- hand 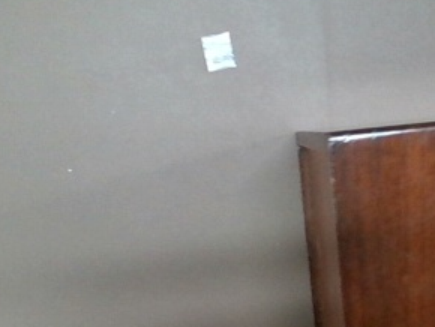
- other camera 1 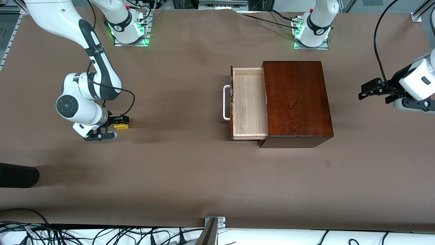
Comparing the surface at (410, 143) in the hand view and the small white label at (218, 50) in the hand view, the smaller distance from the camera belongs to the surface at (410, 143) in the hand view.
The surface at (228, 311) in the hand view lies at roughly 53.3 centimetres from the camera.
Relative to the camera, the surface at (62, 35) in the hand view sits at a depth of 53.0 centimetres.
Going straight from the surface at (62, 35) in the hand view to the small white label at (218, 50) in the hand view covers 13.3 centimetres.
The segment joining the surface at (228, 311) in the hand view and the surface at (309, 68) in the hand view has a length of 23.2 centimetres.
